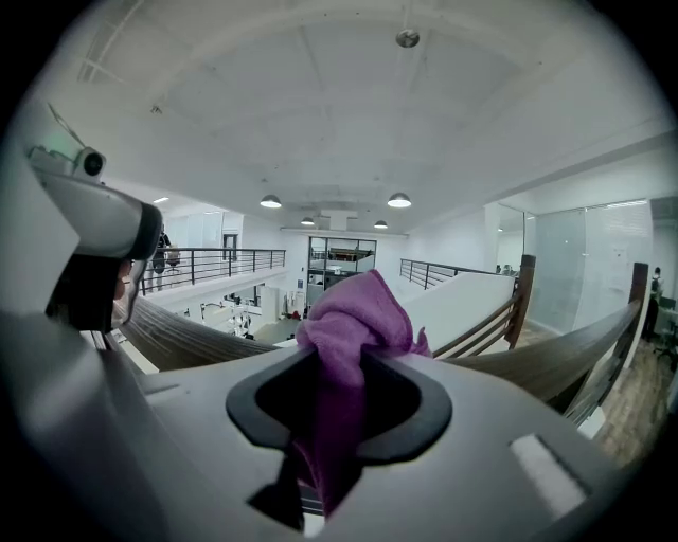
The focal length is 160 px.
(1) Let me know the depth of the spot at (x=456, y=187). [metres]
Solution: 2.72 metres
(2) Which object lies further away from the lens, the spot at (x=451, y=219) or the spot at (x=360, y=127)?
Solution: The spot at (x=451, y=219)
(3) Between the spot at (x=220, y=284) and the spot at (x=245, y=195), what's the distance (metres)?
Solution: 2.79 metres
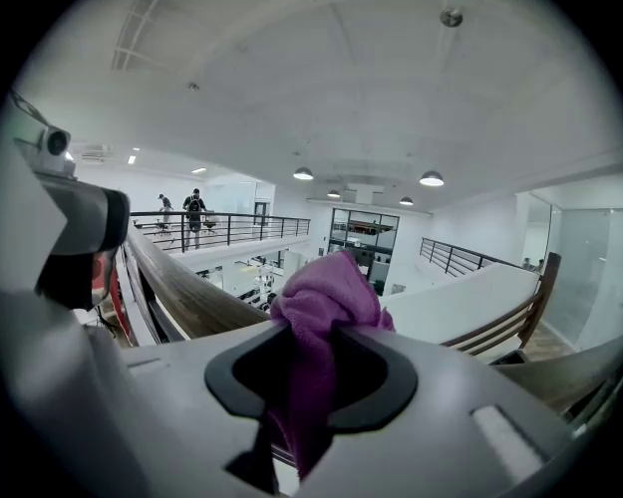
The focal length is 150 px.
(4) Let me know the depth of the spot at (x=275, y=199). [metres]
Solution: 5.58 metres
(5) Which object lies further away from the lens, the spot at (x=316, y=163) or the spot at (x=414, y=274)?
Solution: The spot at (x=414, y=274)
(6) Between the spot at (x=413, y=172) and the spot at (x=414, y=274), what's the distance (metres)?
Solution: 4.64 metres
